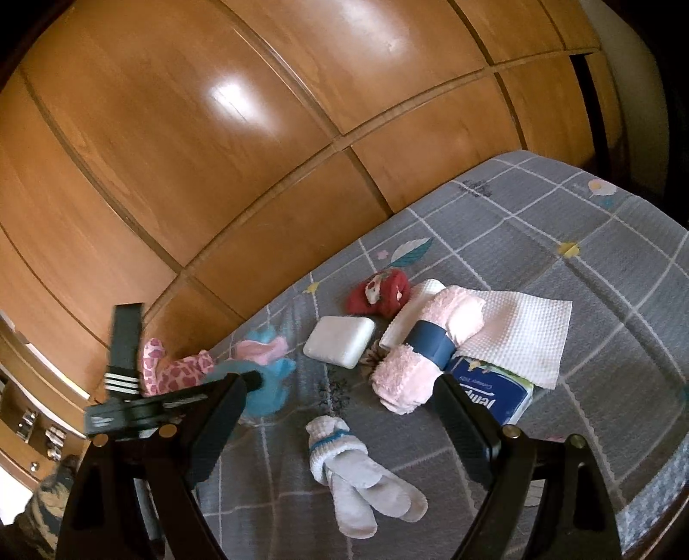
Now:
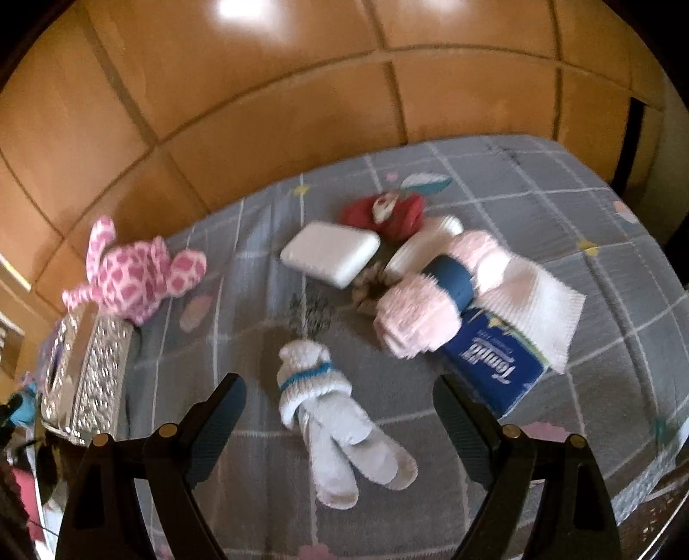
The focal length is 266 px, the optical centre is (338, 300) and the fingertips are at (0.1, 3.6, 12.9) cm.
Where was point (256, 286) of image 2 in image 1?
[289, 379]
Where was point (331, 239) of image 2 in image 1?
[337, 328]
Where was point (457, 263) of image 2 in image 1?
[432, 324]
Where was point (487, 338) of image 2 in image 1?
[467, 381]
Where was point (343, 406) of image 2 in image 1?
[356, 460]
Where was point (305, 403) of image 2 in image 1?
[326, 462]
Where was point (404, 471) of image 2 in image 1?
[417, 505]
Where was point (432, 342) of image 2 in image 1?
[418, 398]
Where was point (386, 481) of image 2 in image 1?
[400, 514]
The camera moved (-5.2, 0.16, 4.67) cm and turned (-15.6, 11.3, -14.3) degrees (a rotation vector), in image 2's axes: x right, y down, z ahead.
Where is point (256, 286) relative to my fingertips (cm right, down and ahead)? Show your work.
In image 1: (289, 379)
Lens distortion: small
With the camera's turn undone = (289, 379) rotated by (15.6, -11.3, 14.3) degrees = (225, 286)
Disparity in x = 225 - 256 = -31 px
Pixels from centre = 225 - 338 = -113 px
Depth = (focal length * move right - pixels from centre * move ahead) / disparity = (266 * (-5.2) - (-113) * 4.67) / (-31) = (-1383.2 - (-527.71)) / (-31) = -855.49 / (-31) = 27.6 cm
Right of the camera ~ -8.9 cm
Down from the camera ~ -1.5 cm
Offset = (right, down, depth) - fingertips = (-8.9, -1.5, 27.6) - (0.1, 3.6, 12.9) = (-9.0, -5.1, 14.7) cm
Between the fingers? no
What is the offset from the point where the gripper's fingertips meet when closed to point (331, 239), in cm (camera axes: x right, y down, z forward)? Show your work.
In image 1: (337, 328)
Lens distortion: small
With the camera's turn undone = (337, 328) rotated by (15.6, -11.3, 14.3) degrees = (286, 247)
Disparity in x = 286 - 331 = -45 px
Pixels from centre = 286 - 338 = -52 px
Depth = (focal length * move right - pixels from centre * move ahead) / disparity = (266 * (-5.2) - (-52) * 4.67) / (-45) = (-1383.2 - (-242.84)) / (-45) = -1140.36 / (-45) = 25.3 cm
Right of the camera = (x - centre x) * depth / focal length = (331 - 338) * 25.3 / 266 = -0.7 cm
Down from the camera = (y - centre y) * depth / focal length = (239 - 300) * 25.3 / 266 = -5.8 cm
Offset = (right, down, depth) - fingertips = (-0.7, -5.8, 25.3) - (0.1, 3.6, 12.9) = (-0.8, -9.4, 12.4) cm
Between the fingers? no
